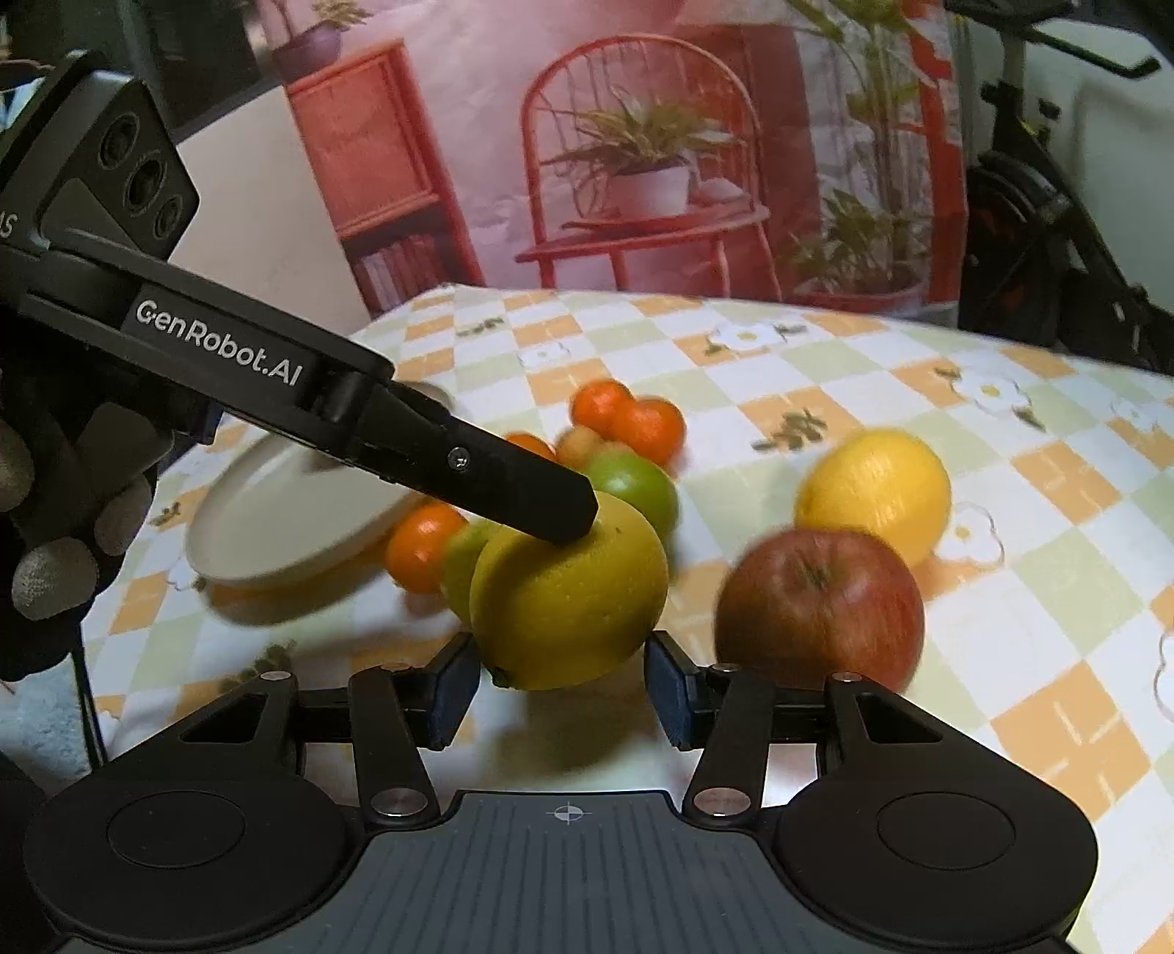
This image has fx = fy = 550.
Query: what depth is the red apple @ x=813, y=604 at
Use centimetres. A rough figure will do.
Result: 13 cm.
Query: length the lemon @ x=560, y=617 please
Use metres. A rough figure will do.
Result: 0.05 m.
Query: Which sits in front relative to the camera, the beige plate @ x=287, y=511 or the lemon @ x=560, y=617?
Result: The lemon.
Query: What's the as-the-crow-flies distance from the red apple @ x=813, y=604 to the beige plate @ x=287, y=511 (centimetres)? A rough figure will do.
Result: 31 cm.
